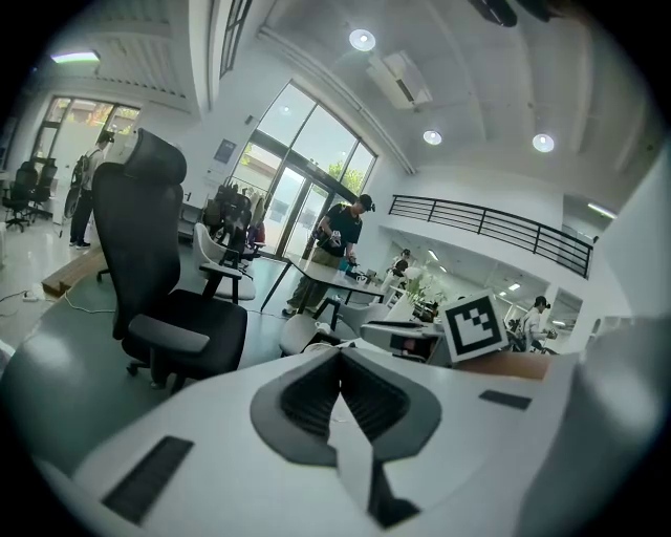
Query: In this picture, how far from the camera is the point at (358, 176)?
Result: 14.8ft
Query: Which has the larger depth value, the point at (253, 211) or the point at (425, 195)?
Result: the point at (425, 195)
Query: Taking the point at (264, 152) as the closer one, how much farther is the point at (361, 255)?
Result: 7.7ft
